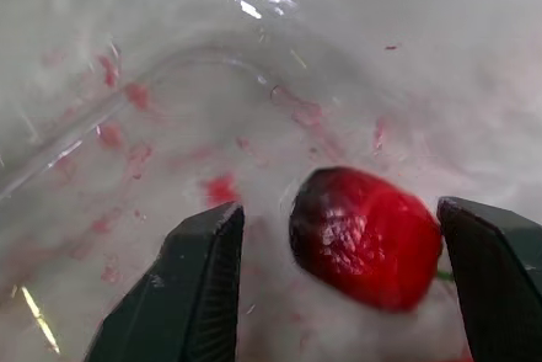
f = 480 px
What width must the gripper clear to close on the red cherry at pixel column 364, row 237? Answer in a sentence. The real-world width of the red cherry at pixel column 364, row 237 is close to 0.034 meters.
